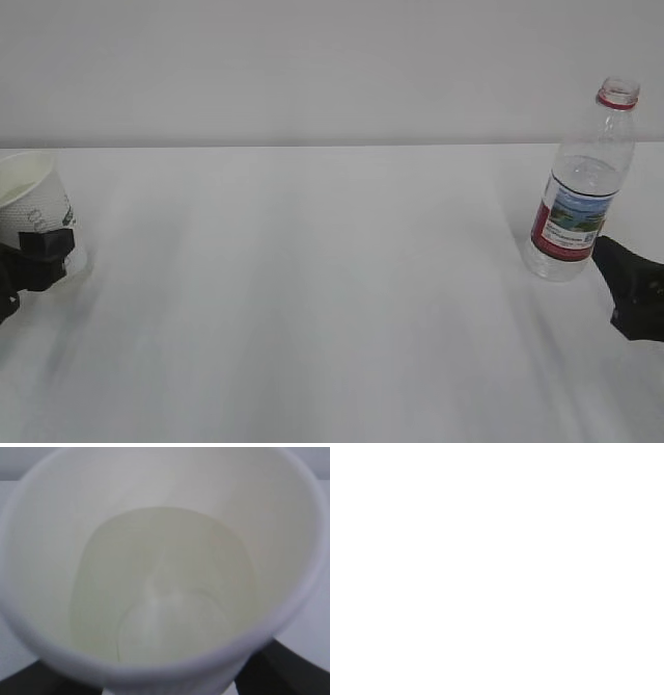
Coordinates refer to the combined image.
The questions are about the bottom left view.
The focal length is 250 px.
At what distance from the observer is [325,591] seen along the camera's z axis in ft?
0.72

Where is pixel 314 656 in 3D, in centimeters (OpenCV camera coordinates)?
(10.5, 6.6, 17.9)

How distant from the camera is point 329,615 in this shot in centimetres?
20.3

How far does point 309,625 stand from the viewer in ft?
0.64

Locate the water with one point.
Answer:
(165, 587)

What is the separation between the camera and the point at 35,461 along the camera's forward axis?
312mm

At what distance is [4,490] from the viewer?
0.30m

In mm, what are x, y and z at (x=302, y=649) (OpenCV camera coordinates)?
(97, 62, 182)

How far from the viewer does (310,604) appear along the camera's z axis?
210 mm

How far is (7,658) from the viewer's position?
6.55 inches

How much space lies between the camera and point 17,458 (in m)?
0.31
